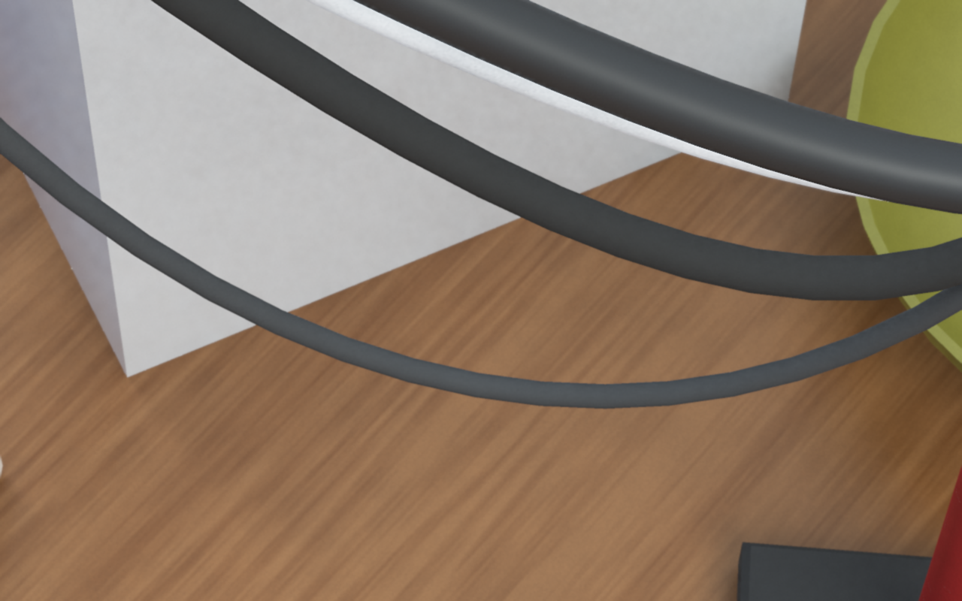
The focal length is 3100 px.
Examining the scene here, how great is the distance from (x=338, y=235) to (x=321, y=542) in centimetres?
8.1

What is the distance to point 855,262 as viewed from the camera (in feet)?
1.992

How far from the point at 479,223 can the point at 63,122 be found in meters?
0.134

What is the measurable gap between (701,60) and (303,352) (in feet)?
0.431

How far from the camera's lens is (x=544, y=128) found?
2.679ft

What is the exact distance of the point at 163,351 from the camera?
2.679 feet

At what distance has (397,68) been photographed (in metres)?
0.762

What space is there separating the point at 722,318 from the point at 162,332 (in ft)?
0.491

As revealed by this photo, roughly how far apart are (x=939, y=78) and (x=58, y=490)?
0.264 metres

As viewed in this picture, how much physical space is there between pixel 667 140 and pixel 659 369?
25.8 centimetres

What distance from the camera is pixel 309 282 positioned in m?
0.823

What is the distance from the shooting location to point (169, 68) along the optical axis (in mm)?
717

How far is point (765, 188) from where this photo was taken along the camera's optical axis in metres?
0.855

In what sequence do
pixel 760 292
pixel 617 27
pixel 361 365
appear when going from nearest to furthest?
1. pixel 760 292
2. pixel 361 365
3. pixel 617 27

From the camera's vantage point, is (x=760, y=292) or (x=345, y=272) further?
(x=345, y=272)

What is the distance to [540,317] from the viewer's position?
2.727 feet

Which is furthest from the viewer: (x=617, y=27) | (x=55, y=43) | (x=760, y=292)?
(x=617, y=27)

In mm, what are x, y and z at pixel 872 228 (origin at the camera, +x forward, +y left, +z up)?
(794, -100, 19)

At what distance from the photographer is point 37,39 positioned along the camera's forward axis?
0.743 m

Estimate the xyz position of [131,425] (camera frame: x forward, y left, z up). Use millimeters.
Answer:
(811, 91, -33)

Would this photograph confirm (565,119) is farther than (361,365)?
Yes

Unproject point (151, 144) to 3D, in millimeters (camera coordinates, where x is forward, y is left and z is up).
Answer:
(738, 78, 37)
